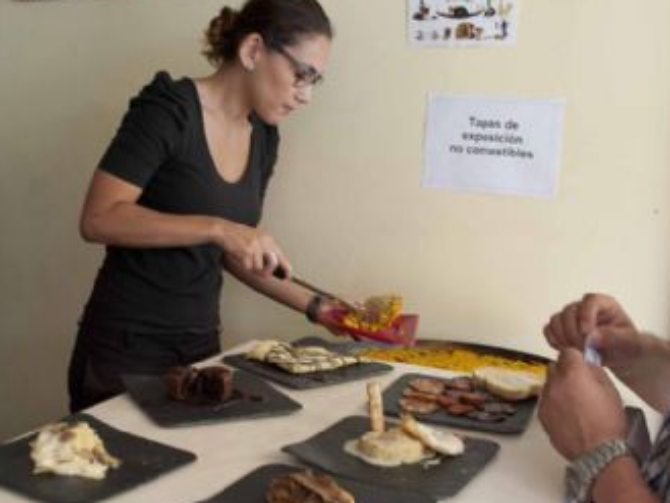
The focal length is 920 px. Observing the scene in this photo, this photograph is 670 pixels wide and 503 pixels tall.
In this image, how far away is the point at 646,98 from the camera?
2.22m

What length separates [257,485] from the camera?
129 cm

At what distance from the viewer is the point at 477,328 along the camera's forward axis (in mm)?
2459

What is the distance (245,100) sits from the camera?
7.20 ft

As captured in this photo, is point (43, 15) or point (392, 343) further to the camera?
point (43, 15)

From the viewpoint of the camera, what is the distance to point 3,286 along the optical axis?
3.17 meters

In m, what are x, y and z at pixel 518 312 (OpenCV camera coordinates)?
(0.47, 0.16, 2.40)

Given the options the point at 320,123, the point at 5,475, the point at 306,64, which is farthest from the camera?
the point at 320,123

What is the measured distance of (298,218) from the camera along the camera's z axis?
8.74 ft

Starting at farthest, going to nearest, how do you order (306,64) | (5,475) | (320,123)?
1. (320,123)
2. (306,64)
3. (5,475)

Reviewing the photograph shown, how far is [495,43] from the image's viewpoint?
2362mm

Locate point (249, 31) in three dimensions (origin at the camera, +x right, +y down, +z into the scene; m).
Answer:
(-0.20, -0.50, 2.12)

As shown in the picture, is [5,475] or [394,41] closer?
[5,475]

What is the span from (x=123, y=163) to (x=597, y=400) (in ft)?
3.78

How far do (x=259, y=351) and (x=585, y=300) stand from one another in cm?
68

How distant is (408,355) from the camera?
7.08ft

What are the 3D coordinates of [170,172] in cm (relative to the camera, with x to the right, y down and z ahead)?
(-38, -18, 210)

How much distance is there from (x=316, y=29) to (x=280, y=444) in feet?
3.41

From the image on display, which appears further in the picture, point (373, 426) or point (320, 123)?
point (320, 123)

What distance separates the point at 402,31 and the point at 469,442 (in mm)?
1304

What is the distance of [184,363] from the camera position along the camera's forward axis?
2174mm

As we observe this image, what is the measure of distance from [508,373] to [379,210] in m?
0.82

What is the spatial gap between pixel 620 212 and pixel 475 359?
1.68ft
